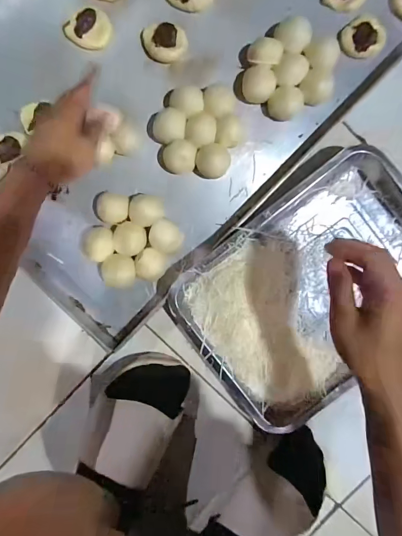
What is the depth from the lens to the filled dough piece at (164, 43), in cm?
46.1
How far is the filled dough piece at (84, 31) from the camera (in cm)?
46.0
